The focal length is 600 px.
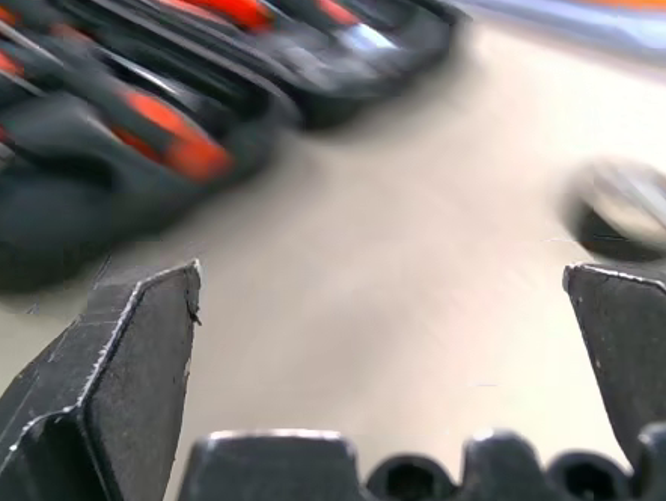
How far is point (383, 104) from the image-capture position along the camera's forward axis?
282 mm

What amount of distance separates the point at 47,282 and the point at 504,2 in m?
0.32

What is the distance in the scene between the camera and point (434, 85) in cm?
30.8

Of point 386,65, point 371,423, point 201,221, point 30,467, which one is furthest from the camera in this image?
point 386,65

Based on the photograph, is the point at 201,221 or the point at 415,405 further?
the point at 201,221

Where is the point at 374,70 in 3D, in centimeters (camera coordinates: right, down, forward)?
(2.0, -8.7, 28.7)

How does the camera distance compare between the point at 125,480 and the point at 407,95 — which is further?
the point at 407,95

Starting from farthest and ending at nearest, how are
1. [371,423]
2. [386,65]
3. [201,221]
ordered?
1. [386,65]
2. [201,221]
3. [371,423]

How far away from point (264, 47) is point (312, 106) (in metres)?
0.06

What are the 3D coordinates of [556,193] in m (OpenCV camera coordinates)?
(0.093, -0.023, 0.244)

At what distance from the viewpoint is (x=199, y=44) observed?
0.917 feet

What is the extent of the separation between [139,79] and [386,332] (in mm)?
162

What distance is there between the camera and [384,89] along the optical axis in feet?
0.92

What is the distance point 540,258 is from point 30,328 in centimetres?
17.1

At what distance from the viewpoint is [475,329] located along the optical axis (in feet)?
0.61

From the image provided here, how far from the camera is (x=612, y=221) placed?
23.2cm

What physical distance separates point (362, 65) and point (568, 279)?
0.21m

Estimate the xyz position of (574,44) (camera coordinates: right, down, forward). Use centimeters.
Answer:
(15.0, -12.8, 36.6)

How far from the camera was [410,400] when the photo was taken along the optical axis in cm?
16.5

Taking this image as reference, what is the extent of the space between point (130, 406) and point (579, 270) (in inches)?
3.06

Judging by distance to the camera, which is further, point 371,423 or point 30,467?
point 371,423

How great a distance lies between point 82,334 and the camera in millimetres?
71

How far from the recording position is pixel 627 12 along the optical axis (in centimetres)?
35.6
